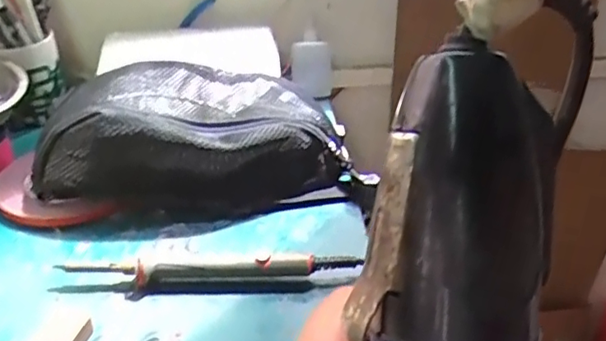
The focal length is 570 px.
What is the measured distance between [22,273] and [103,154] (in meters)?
0.12

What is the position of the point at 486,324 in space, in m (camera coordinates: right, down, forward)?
(0.040, 0.033, 0.122)

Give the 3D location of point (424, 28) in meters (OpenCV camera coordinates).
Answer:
(0.145, -0.169, 0.675)

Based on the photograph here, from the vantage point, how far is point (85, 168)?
0.51 meters

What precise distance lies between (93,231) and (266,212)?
0.502 feet

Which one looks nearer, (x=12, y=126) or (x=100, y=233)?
(x=100, y=233)

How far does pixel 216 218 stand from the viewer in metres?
0.51

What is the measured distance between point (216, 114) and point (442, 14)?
0.955 feet

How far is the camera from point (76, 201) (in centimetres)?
51.2

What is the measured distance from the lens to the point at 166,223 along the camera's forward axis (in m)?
0.52

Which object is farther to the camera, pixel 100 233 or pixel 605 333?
pixel 605 333

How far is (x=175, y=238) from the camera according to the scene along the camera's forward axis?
19.12 inches

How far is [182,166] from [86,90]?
0.13 meters

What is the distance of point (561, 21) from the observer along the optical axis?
13.1 centimetres

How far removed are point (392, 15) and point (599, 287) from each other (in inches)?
23.21

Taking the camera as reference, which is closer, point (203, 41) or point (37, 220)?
point (37, 220)

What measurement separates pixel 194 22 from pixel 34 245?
0.31 m

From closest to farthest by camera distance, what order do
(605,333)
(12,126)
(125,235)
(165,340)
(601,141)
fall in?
(165,340)
(125,235)
(12,126)
(601,141)
(605,333)

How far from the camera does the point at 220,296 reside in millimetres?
434

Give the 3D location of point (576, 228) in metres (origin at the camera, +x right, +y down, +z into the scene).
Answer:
(0.407, 0.086, 0.841)

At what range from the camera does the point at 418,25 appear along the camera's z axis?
2.226 feet

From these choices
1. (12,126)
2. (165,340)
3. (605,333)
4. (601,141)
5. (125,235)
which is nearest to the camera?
(165,340)

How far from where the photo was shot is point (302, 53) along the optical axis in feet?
2.17
